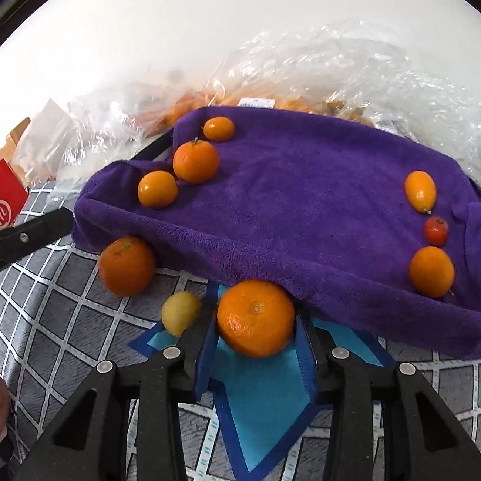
Q: If this image were projected onto a thin translucent screen, which side of the large orange at (256,317) would the small yellow fruit at (180,312) seem to be on, left or right, to someone standing beside the projector?
A: Left
Q: If an outpainting tool extended the scene outward past the large orange at (256,317), away from the small yellow fruit at (180,312), which border would grow, left or right?
A: Right
